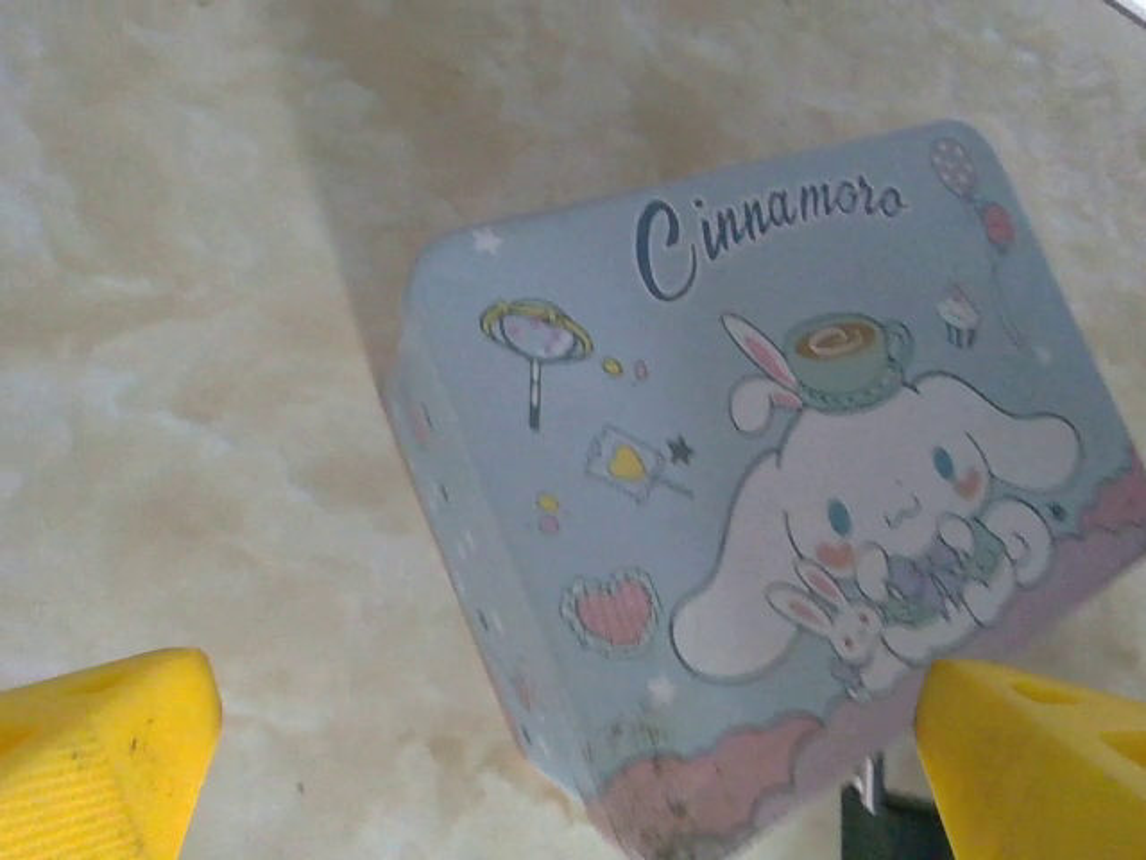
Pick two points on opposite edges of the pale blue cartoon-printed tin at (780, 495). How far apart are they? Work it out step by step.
True size ≈ 12.7 cm
Opposite edges: (641, 192), (893, 739)
Size in pixels = sqrt((893 - 641)^2 + (739 - 192)^2) = 602 px
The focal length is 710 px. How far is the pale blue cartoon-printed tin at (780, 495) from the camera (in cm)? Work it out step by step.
Depth = focal length * true size / size in pixels = 710 * 12.7 / 602 = 15.0 cm
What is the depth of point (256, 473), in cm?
18.5
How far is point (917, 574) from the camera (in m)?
0.156
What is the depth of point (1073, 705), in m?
0.076
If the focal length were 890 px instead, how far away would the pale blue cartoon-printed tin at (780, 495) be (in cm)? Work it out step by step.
Depth = focal length * true size / size in pixels = 890 * 12.7 / 602 = 18.8 cm
